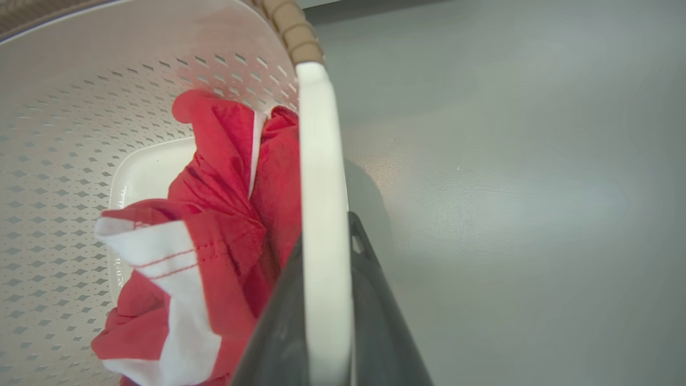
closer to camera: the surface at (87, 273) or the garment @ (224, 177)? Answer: the garment @ (224, 177)
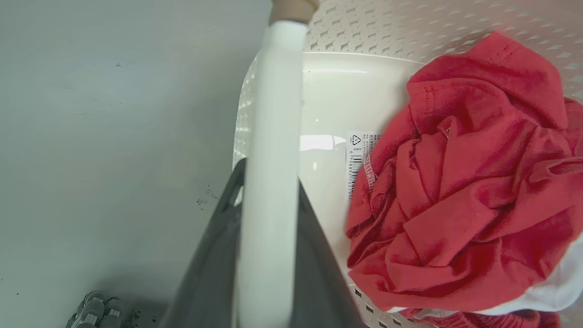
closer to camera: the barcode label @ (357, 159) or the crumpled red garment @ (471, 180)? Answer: the crumpled red garment
